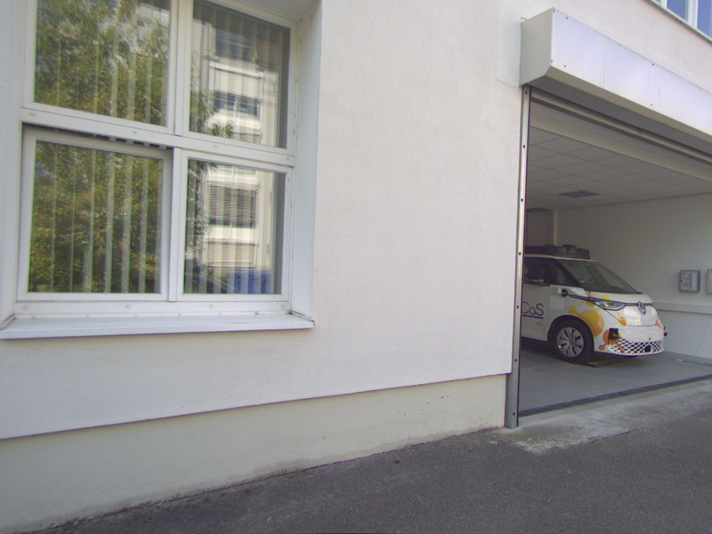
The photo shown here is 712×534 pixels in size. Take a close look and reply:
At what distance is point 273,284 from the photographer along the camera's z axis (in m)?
3.48

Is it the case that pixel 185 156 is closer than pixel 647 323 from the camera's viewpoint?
Yes

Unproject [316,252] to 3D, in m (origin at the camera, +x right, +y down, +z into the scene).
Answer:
(-0.29, -0.10, 3.21)

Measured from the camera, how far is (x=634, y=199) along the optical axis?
9.22 m

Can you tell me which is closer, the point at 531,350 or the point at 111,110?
the point at 111,110

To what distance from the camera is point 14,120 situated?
266cm

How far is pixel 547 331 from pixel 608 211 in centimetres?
347

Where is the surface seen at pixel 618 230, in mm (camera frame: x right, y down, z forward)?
(5620, -749, 9434)

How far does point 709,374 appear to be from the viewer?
22.1ft

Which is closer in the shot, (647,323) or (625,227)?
(647,323)

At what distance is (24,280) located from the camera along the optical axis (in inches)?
104

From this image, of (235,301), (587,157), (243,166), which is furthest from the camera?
(587,157)

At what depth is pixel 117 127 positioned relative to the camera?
2.98 m

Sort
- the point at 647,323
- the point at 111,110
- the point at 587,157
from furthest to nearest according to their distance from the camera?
1. the point at 647,323
2. the point at 587,157
3. the point at 111,110

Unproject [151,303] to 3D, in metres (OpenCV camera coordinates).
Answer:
(-1.40, 0.24, 3.00)

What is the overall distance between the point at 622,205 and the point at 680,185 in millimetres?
1301

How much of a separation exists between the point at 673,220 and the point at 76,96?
32.2 ft

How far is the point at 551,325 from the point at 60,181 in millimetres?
8621

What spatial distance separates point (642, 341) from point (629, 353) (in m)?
0.57

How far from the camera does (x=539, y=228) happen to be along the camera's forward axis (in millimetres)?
11105

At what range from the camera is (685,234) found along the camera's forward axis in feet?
27.5

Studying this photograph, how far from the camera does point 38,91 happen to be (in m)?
2.64

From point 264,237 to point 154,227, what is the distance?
0.96 metres
